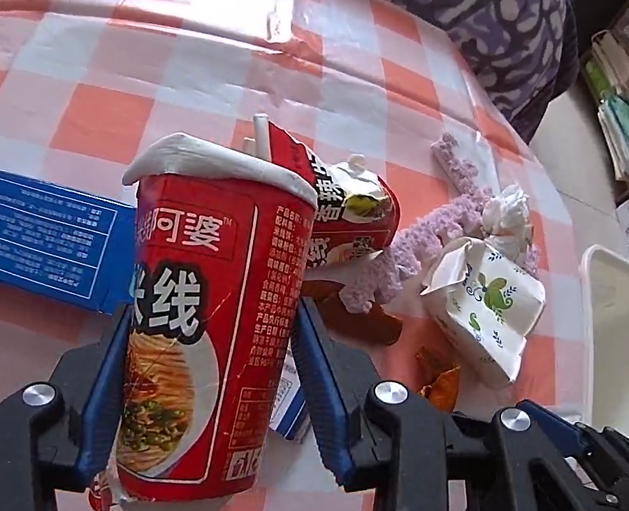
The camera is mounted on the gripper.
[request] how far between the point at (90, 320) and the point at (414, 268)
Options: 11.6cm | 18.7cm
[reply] 18.7cm
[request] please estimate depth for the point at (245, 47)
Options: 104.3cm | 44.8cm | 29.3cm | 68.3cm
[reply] 29.3cm
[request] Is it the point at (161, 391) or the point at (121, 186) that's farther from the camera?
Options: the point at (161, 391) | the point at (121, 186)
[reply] the point at (121, 186)
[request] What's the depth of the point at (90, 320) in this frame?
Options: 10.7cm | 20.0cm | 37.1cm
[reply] 20.0cm
